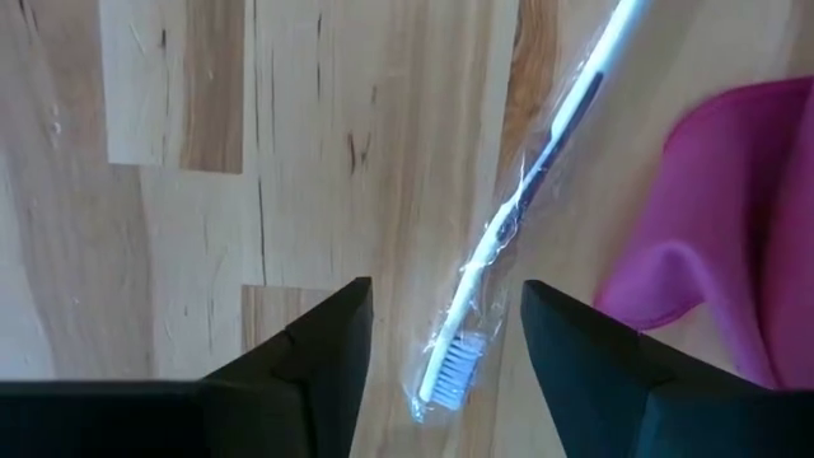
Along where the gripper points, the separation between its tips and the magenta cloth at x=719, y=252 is 2.2 centimeters.
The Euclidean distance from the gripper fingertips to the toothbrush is 5.4 centimeters.
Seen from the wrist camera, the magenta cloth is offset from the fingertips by 8.7 centimeters to the right.
